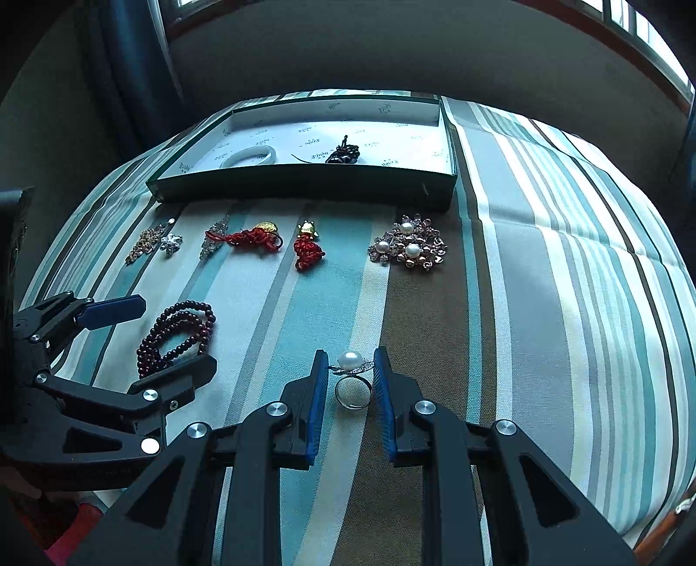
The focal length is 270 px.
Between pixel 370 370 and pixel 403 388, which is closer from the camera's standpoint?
pixel 403 388

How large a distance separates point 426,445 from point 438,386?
65 millimetres

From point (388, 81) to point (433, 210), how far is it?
2.218ft

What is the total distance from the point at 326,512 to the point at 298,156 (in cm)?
31.1

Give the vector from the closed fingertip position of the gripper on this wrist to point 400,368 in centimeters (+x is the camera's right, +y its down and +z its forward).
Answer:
(2.5, 0.4, 0.6)

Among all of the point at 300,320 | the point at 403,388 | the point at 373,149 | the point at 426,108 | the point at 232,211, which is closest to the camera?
the point at 403,388

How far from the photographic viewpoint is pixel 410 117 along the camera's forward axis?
30.3 centimetres

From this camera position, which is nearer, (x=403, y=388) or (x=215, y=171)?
(x=403, y=388)

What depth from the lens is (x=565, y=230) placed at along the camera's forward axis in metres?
0.181

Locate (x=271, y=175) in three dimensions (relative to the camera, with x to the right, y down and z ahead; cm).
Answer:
(-6.6, -9.7, 20.1)

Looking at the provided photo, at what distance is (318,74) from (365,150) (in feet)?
2.070

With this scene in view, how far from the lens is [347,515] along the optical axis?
9.4cm

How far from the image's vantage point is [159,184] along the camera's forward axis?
0.226 m

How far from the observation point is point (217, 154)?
0.994ft

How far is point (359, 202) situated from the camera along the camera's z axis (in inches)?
8.24

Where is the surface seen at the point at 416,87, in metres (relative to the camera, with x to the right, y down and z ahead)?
(0.188, -0.592, 0.587)

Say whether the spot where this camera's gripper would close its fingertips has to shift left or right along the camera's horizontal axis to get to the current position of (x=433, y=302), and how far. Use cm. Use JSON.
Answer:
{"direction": "right", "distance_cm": 4.8}

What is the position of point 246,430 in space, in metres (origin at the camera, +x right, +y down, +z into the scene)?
(-0.031, 0.041, 0.066)

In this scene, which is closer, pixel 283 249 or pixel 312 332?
pixel 312 332

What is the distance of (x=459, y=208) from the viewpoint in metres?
0.199

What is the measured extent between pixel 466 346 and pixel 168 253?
246 millimetres

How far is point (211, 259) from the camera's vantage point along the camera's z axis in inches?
7.55

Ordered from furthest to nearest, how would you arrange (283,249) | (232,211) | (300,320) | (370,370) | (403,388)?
(232,211) > (283,249) > (300,320) > (370,370) > (403,388)

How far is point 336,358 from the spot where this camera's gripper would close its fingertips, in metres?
0.015

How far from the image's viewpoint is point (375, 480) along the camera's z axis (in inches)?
4.09

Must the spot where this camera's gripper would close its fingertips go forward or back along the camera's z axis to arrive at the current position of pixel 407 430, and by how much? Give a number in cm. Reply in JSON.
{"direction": "back", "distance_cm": 5.7}

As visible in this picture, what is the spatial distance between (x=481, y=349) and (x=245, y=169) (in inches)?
8.74
